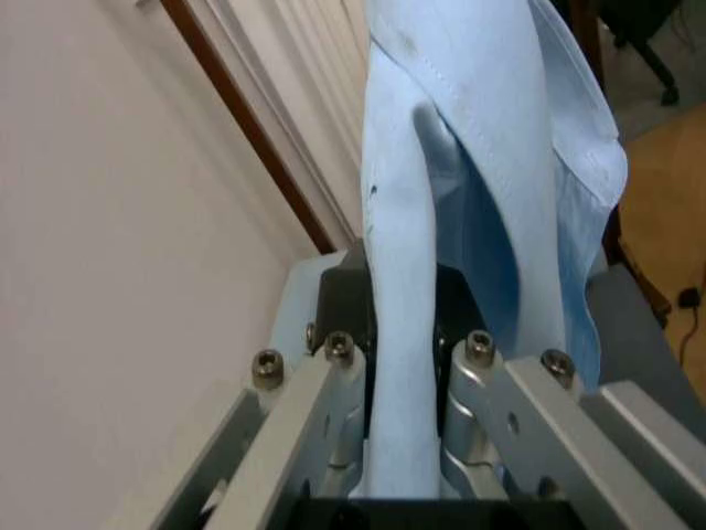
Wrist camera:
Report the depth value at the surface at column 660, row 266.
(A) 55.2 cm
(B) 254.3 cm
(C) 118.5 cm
C

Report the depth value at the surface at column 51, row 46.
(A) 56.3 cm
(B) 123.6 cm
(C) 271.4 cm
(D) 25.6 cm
A

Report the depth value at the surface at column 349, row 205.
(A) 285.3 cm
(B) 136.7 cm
B

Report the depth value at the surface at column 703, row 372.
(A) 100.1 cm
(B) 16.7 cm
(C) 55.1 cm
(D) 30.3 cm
A

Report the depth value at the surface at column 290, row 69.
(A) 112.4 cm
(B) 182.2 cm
A

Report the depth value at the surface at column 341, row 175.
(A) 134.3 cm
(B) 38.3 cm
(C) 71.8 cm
A

